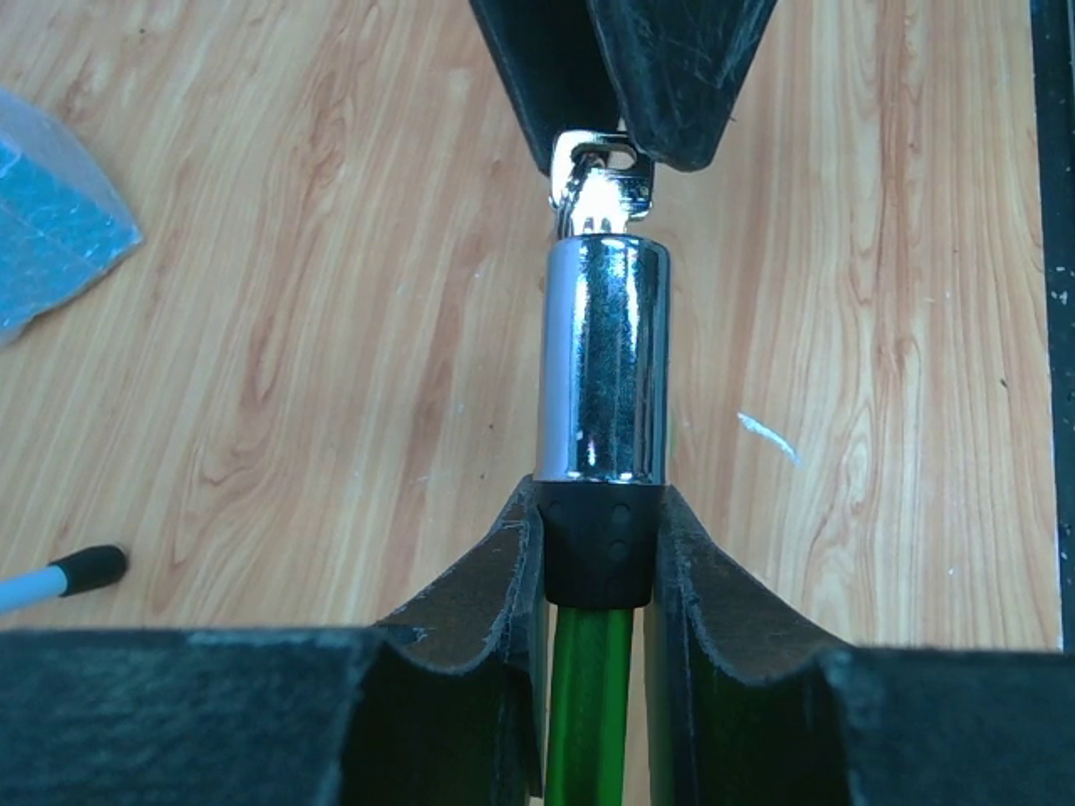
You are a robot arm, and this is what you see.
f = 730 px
A grasp on the chrome cylinder at [610, 277] requires a jaw opening of about 2 centimeters.
Measured end to end, the chrome cylinder at [610, 277] is approximately 4 centimeters.
The distance between the lens and the chrome cylinder at [610, 277] is 11 centimeters.
